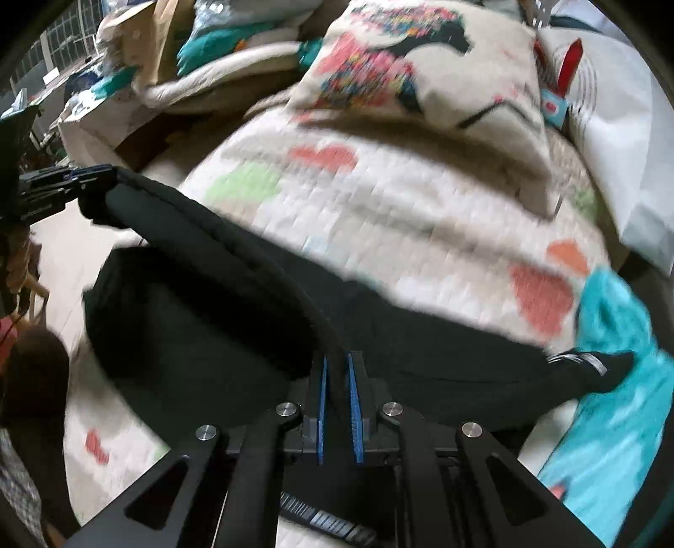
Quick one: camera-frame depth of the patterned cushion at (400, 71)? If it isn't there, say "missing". about 22.5 cm
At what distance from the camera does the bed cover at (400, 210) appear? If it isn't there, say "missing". about 25.1 cm
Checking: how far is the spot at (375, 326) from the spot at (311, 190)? about 16.8 cm
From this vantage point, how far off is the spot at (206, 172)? about 30.4 cm
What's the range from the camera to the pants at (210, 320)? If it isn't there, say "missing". about 19.5 cm
